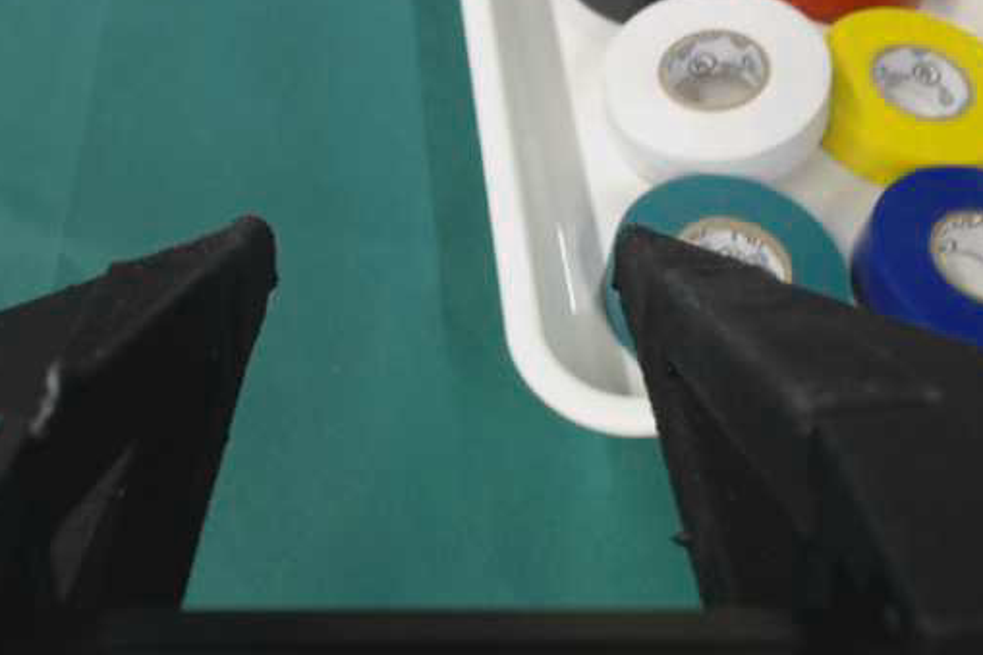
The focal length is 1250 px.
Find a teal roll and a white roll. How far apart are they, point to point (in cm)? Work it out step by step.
Teal roll: pixel (738, 219), depth ≈ 38.9 cm
White roll: pixel (717, 76), depth ≈ 44.1 cm
Difference across the image ≈ 5.0 cm
Depth difference = 44.1 − 38.9 = 5.2 cm
Distance = √(difference across the image² + depth difference²) = √(5.0² + 5.2²) = 7.2 cm
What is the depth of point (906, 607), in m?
0.080
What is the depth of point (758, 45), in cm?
42.1
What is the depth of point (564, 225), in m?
0.412
